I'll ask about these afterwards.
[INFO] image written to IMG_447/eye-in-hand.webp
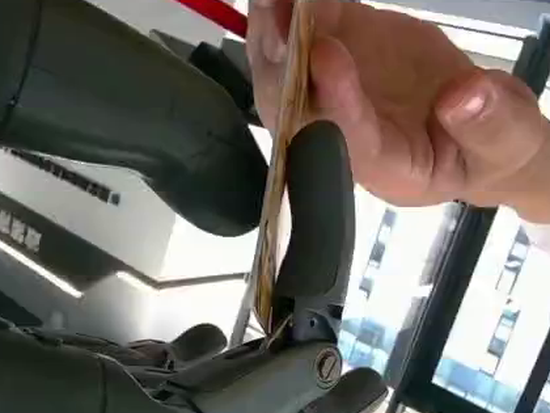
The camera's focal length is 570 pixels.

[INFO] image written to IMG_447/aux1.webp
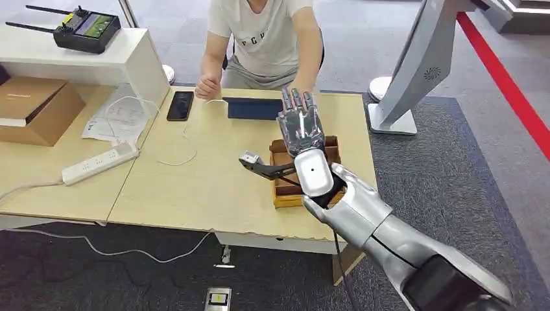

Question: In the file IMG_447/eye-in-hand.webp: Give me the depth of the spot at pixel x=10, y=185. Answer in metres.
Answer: Depth: 4.14 m.

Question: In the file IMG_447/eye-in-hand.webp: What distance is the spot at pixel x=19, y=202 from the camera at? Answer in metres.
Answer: 4.07 m or so.

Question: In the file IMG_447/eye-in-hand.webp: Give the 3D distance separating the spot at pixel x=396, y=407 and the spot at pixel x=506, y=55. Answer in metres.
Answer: roughly 2.33 m

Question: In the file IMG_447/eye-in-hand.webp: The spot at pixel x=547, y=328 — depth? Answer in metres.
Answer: The spot at pixel x=547, y=328 sits about 3.24 m away.

